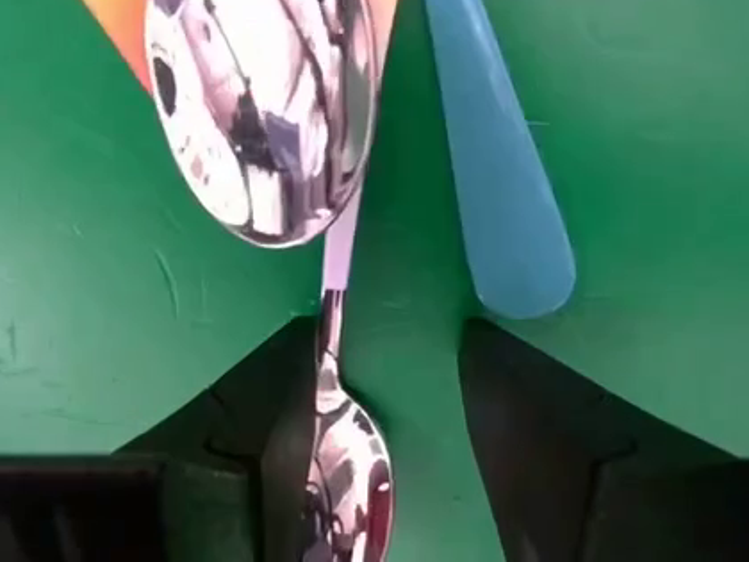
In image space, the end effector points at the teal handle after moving up.
